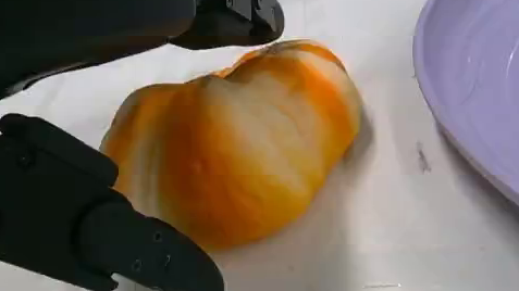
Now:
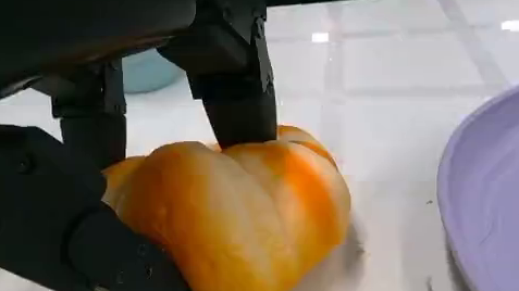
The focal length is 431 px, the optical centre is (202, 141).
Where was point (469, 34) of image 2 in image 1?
out of view
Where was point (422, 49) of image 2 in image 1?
out of view
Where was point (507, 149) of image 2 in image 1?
[484, 8]
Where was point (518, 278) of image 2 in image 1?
[499, 125]
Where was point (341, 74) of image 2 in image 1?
out of view
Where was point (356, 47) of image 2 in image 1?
out of view
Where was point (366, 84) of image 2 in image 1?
out of view
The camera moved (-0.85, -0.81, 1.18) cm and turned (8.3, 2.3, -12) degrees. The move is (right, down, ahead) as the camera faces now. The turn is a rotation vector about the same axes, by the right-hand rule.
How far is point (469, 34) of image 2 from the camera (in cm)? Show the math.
Same point in image 1: out of view, so can't triangulate
Depth by eye ≈ 30.1 cm
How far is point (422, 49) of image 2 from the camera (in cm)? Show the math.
Same point in image 1: out of view, so can't triangulate
Depth by eye ≈ 29.5 cm
